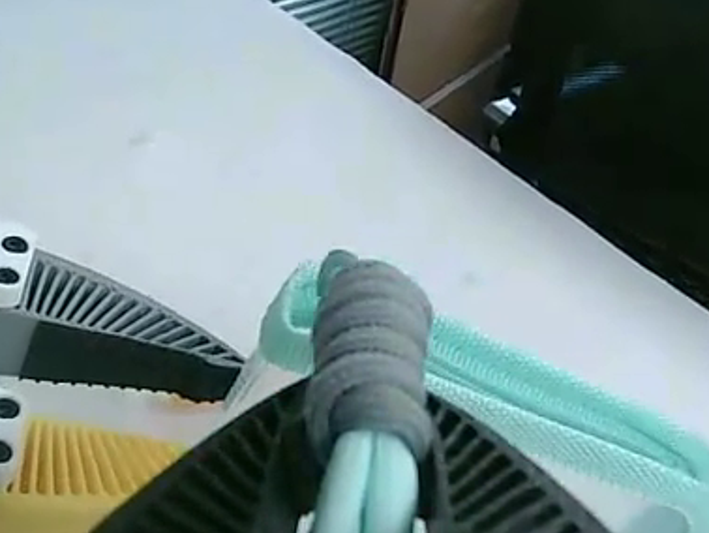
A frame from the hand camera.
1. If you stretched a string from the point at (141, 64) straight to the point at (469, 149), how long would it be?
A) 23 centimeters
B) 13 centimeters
A)
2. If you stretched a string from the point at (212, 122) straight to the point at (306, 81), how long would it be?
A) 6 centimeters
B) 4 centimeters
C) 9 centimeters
C)
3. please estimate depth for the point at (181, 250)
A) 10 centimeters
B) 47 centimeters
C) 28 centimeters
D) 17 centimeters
B)
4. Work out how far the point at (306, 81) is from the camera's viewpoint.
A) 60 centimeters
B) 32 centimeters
A)
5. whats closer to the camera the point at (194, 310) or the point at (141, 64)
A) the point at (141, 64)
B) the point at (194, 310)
B)
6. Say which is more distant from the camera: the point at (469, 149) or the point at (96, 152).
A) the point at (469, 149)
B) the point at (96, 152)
A)
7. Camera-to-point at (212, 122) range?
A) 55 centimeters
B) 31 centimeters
A)
